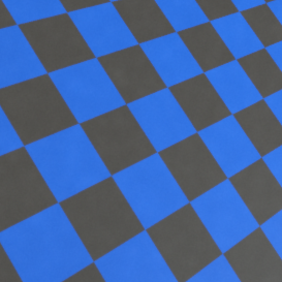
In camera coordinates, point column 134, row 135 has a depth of 14.4 centimeters.
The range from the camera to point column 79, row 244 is 11.9 centimeters.
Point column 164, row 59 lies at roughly 16.5 centimeters from the camera.
